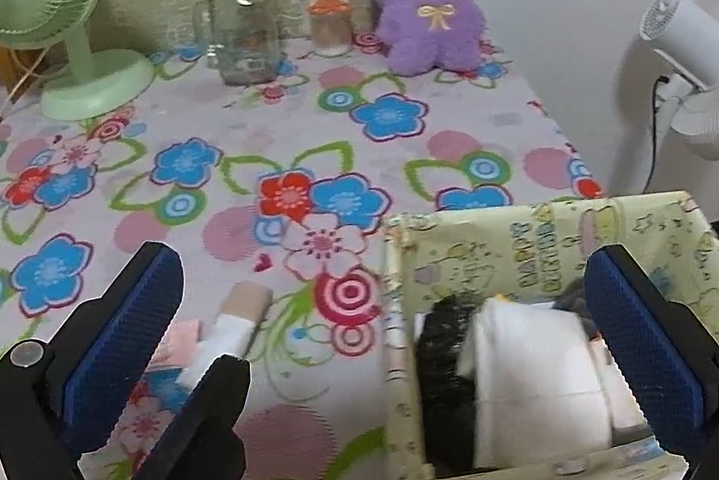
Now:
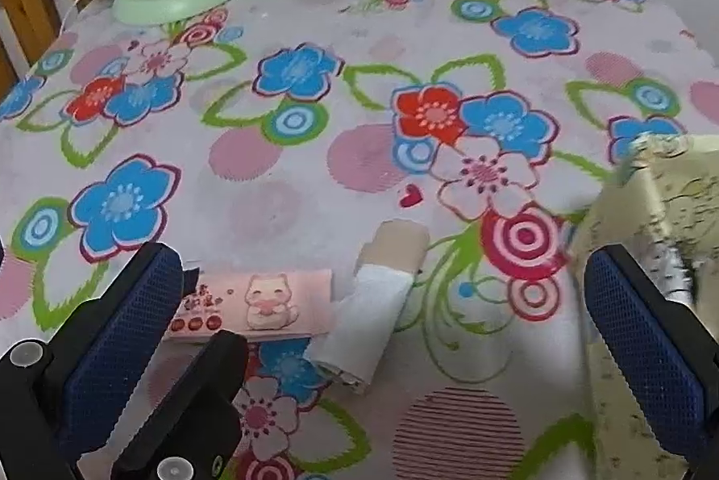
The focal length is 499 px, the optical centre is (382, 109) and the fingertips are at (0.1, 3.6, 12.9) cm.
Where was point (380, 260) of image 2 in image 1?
[231, 311]
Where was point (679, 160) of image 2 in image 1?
[433, 231]
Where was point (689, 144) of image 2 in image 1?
[439, 219]
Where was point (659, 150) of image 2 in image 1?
[411, 225]
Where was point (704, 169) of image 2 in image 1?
[460, 236]
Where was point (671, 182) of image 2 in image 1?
[433, 248]
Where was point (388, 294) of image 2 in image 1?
[234, 336]
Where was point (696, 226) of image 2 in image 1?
[473, 280]
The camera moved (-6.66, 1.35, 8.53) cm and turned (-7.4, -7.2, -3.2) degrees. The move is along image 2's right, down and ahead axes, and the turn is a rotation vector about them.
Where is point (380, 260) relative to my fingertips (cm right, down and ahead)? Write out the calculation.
Match in image 1: (231, 311)
Lens distortion: too large to triangulate
Estimated depth ~ 24.4 cm
Right of the camera ~ -0.1 cm
Down from the camera ~ 7.6 cm
Offset = (right, down, depth) - fingertips = (-0.1, 7.6, 24.4) - (0.1, 3.6, 12.9) = (-0.2, 4.0, 11.5) cm
Is that point where the fingertips would close? no
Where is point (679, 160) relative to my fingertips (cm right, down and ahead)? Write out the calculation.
Match in image 1: (433, 231)
Lens distortion: too large to triangulate
Estimated depth ~ 18.2 cm
Right of the camera ~ 12.5 cm
Down from the camera ~ 2.1 cm
Offset = (right, down, depth) - fingertips = (12.5, 2.1, 18.2) - (0.1, 3.6, 12.9) = (12.4, -1.5, 5.3) cm
Is that point where the fingertips would close? no
